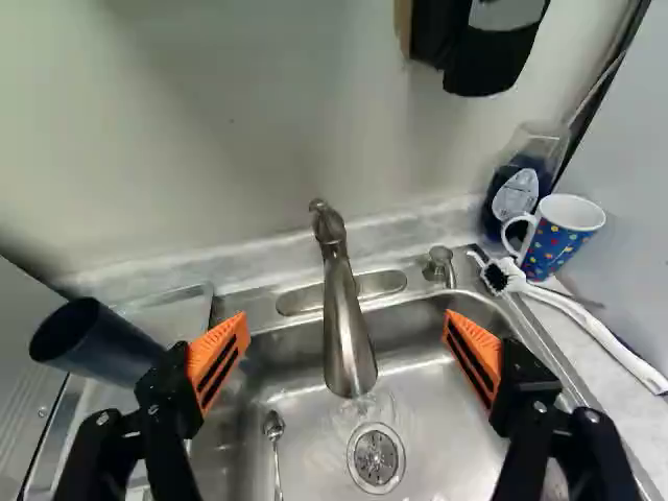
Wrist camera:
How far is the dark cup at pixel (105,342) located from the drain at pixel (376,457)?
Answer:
They're about 49.8 cm apart.
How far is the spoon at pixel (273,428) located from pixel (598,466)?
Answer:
They're about 57.8 cm apart.
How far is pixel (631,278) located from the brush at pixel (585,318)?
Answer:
They're about 9.5 cm apart.
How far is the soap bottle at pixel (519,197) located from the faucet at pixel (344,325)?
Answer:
They're about 40.2 cm apart.
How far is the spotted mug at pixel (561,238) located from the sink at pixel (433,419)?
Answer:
They're about 41.8 cm apart.
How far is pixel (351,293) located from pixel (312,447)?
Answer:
They're about 44.1 cm apart.
